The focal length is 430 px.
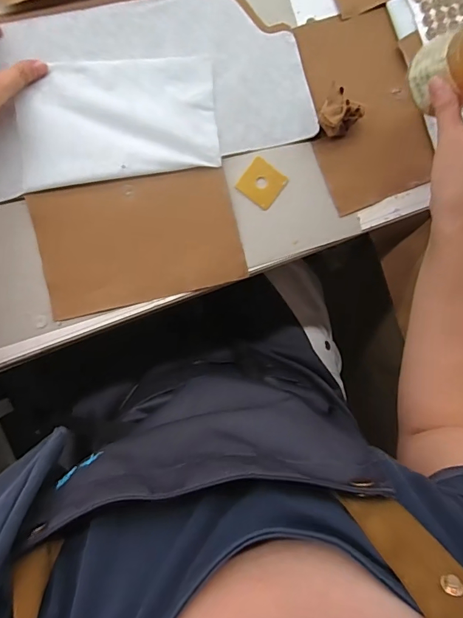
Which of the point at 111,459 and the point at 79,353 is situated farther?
the point at 79,353

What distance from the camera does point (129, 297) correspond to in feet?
1.48

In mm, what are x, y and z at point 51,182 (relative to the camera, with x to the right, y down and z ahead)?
(-181, -127, 432)

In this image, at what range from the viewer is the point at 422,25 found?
0.46 metres

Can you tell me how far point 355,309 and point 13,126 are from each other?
60.8 centimetres

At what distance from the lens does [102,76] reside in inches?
17.59

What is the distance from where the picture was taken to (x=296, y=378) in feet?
1.79

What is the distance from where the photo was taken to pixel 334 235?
1.547ft

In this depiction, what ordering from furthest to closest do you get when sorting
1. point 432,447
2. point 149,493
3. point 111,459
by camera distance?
point 432,447, point 111,459, point 149,493

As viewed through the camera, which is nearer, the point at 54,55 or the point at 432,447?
the point at 432,447

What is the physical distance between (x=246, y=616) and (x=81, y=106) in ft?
1.48

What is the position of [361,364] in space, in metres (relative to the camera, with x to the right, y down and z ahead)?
(0.246, 0.106, 0.819)

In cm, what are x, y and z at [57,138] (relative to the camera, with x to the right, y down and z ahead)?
(-17.5, -17.1, 43.2)

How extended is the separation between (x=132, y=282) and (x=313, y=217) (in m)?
0.21

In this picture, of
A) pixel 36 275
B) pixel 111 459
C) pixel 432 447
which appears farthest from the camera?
pixel 36 275

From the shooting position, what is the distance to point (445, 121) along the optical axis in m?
0.37

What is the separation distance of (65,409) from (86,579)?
0.37 metres

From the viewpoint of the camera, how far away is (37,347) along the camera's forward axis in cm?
43.3

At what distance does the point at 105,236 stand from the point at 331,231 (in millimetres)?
241

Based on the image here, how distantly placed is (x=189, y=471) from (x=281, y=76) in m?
0.40

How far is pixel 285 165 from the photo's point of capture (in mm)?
461

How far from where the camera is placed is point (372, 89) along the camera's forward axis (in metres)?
0.46

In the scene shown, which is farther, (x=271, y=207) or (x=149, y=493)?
(x=271, y=207)
